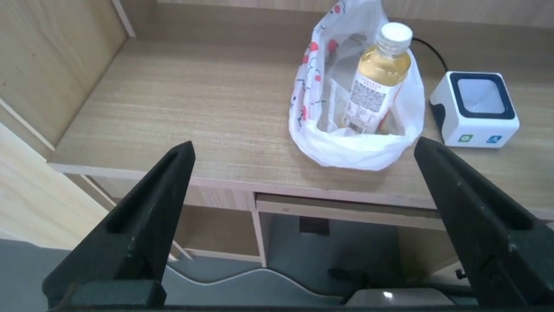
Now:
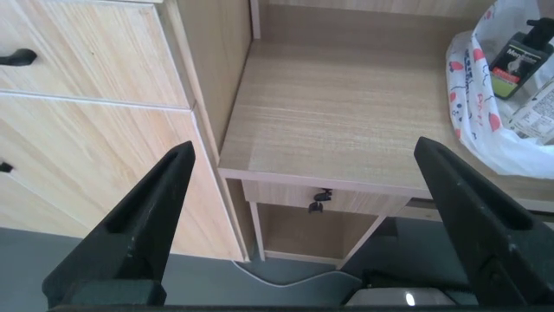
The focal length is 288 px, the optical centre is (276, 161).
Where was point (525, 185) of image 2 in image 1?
[349, 176]
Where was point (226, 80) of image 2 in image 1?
[60, 77]
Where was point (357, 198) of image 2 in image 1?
[204, 191]
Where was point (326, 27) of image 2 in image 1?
[206, 24]
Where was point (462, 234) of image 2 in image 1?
on the gripper
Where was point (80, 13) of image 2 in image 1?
out of view
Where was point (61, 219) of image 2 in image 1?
out of view
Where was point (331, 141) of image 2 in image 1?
[168, 136]
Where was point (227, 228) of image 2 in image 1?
hidden
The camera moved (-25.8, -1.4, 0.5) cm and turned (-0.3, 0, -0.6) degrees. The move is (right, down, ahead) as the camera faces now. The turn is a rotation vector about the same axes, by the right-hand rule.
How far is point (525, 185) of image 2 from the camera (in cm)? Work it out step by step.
Same point in image 1: (349, 176)
Lens distortion: small
Without the rotation = (349, 176) rotated by (0.3, 0, 0.6) degrees = (349, 175)
Shift in x = 349 - 525 = -176 px
Pixels from centre = 349 - 276 = 73 px
Depth = (focal length * move right - pixels from centre * move ahead) / shift = (288 * (-25.8) - 73 * 0.5) / (-176) = (-7430.4 - 36.5) / (-176) = -7466.9 / (-176) = 42.4 cm
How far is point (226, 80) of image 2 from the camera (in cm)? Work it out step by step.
Same point in image 1: (60, 77)
Lens distortion: small
Without the rotation = (60, 77) rotated by (0.3, 0, 0.6) degrees = (61, 73)
Shift in x = 61 - 226 = -165 px
Pixels from centre = 61 - 276 = -215 px
Depth = (focal length * move right - pixels from centre * move ahead) / shift = (288 * (-25.8) - (-215) * 0.5) / (-165) = (-7430.4 - (-107.5)) / (-165) = -7322.9 / (-165) = 44.4 cm
